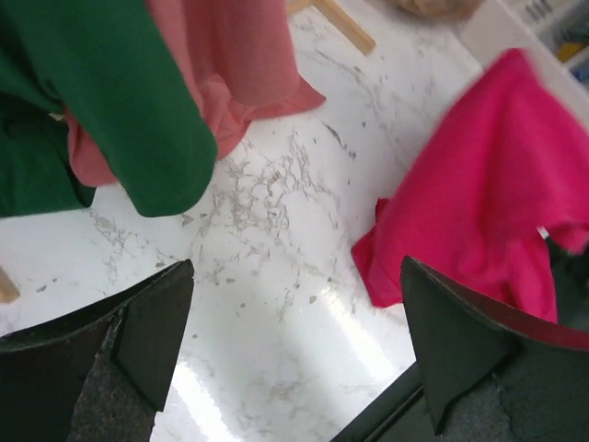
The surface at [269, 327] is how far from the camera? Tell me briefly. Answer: Roughly 43.3 centimeters from the viewpoint.
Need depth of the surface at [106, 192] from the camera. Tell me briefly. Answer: Depth: 44.5 centimeters.
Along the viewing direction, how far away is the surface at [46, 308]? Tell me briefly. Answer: About 39.5 centimeters.
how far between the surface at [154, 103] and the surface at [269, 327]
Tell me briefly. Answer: Estimated: 29.8 centimeters.
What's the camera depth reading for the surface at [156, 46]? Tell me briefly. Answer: I'd estimate 20.8 centimeters.
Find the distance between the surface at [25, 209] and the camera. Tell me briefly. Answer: 40.7 centimeters, roughly.
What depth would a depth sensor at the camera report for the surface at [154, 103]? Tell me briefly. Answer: Maybe 21.4 centimeters.
